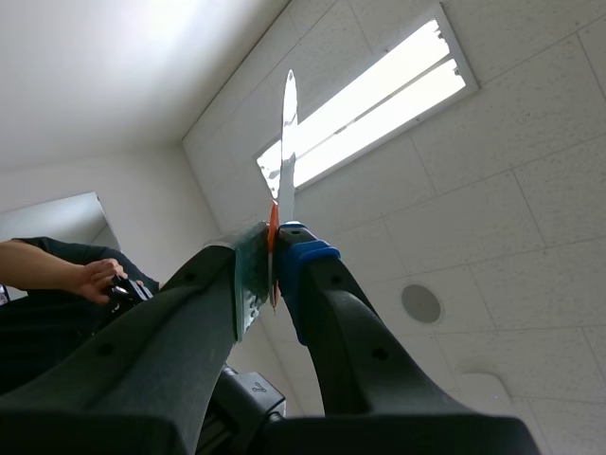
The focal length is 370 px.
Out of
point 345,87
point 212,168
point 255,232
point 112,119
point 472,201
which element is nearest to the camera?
point 255,232

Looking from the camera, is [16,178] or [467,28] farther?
[16,178]

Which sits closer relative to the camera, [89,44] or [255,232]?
[255,232]

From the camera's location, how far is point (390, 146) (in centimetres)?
140.7

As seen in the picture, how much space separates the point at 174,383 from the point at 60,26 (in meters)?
1.56

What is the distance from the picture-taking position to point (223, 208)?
2.45 metres

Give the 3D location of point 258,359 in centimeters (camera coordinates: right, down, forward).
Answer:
(-33.7, 88.7, 244.5)

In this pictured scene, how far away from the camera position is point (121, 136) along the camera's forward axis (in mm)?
2149

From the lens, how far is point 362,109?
1445 mm

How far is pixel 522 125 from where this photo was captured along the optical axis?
1.08 metres

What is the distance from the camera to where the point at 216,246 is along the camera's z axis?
0.10 m

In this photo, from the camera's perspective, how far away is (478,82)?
1126 mm

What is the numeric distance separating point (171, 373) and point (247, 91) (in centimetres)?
200.9

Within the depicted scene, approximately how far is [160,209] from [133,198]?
7.05 inches

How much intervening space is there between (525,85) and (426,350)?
1.09 metres

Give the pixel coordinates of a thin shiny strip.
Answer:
[286,142]

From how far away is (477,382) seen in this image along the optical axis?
4.786 feet

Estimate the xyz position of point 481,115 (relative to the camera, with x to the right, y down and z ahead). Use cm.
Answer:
(54.0, -34.5, 115.0)
